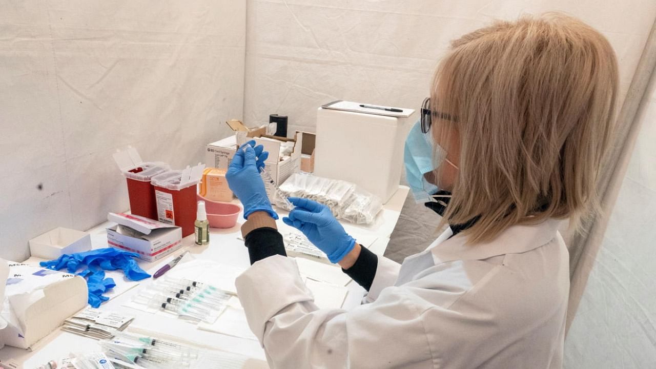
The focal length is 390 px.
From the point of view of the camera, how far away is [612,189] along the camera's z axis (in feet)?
6.05

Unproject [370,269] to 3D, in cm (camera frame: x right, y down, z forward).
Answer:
(12, 24, 109)

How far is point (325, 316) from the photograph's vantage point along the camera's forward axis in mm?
739

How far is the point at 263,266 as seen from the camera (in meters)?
0.82

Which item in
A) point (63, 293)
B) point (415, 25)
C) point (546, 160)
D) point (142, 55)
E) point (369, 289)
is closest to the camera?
point (546, 160)

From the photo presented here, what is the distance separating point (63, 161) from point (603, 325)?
6.98ft

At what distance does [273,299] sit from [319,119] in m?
1.10

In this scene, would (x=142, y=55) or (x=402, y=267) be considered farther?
(x=142, y=55)

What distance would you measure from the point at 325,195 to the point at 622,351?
128cm

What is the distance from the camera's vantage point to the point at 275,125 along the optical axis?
2.04 metres

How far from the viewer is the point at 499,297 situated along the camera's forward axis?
629 mm

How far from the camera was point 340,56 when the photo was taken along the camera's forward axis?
6.77 ft

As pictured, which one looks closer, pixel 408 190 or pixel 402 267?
pixel 402 267

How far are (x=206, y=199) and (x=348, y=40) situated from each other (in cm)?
112

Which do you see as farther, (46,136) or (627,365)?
(627,365)

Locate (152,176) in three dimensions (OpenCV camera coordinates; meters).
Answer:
(-0.56, -0.03, 1.26)

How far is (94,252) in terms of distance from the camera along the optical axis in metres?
1.06

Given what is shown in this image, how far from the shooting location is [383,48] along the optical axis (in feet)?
6.60

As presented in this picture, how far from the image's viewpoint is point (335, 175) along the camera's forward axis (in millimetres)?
1785

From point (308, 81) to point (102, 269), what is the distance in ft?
4.65

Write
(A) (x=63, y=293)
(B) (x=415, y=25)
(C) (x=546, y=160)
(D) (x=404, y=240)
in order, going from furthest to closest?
(D) (x=404, y=240), (B) (x=415, y=25), (A) (x=63, y=293), (C) (x=546, y=160)

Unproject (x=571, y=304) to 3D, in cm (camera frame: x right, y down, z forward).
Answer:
(123, 61, 200)

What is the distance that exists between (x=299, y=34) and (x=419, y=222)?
4.04 ft
